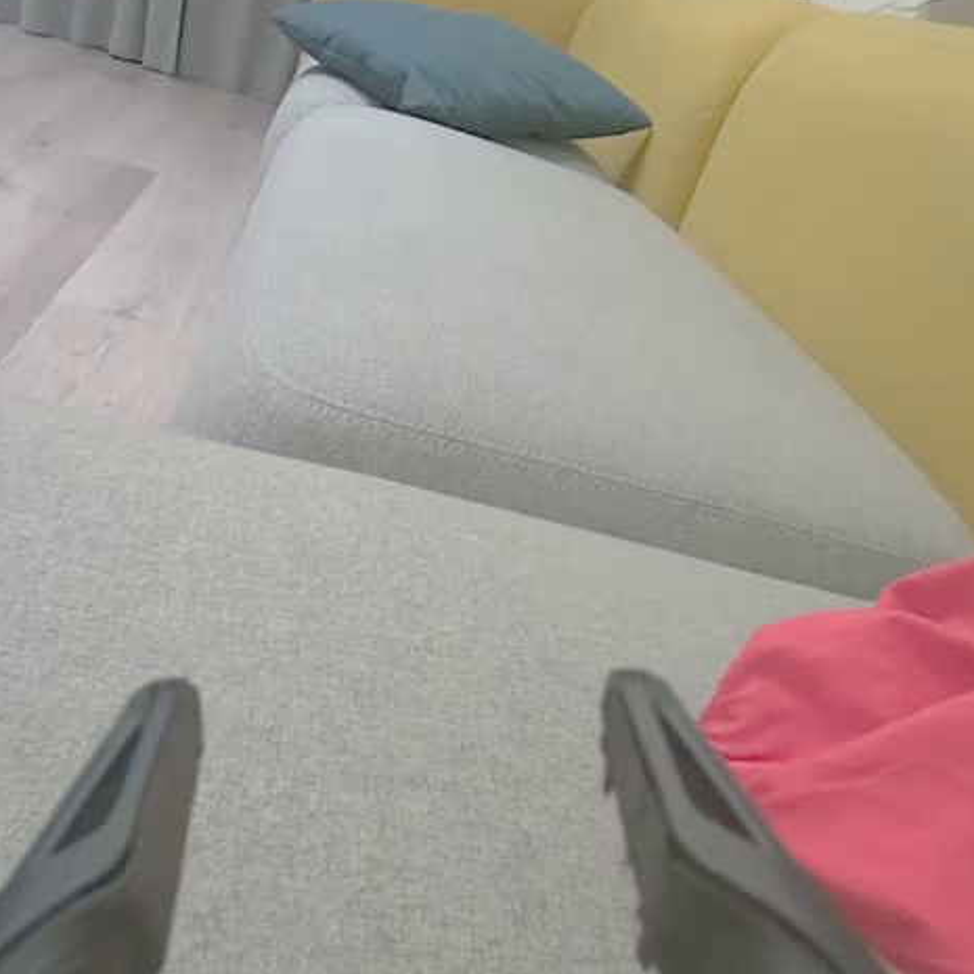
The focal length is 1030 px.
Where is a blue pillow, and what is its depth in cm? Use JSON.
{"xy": [453, 68], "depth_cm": 153.3}
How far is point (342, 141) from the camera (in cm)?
118.3
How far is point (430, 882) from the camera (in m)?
0.243
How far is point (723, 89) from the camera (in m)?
1.537
